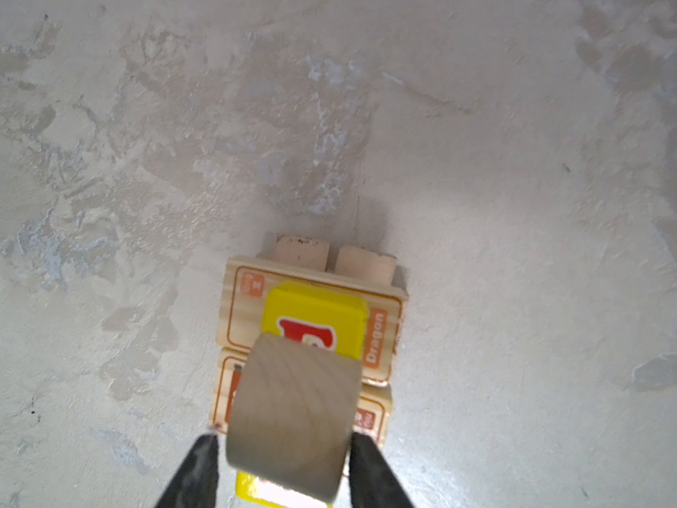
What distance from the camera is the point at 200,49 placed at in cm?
19.7

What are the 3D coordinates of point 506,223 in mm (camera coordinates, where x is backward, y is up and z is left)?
(-194, 13, -76)

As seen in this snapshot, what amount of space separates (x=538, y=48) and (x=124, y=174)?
0.705ft

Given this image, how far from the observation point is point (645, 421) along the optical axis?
0.648ft

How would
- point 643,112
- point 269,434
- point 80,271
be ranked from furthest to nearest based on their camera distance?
1. point 80,271
2. point 643,112
3. point 269,434

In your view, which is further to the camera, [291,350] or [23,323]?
[23,323]

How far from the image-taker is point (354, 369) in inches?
4.29

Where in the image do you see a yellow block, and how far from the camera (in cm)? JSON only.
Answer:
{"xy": [315, 313], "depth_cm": 11.0}

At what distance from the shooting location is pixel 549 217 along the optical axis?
0.632 feet

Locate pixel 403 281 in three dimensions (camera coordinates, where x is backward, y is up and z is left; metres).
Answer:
(-0.200, -0.013, -0.030)

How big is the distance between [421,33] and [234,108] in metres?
0.097

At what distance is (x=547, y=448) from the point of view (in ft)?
0.661

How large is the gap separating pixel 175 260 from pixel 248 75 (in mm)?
101

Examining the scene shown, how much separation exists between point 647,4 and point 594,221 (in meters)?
0.088

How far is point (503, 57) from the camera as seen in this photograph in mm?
188

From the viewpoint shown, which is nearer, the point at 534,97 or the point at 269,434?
the point at 269,434

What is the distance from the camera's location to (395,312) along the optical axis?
0.421ft

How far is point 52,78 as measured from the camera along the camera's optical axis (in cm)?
20.4
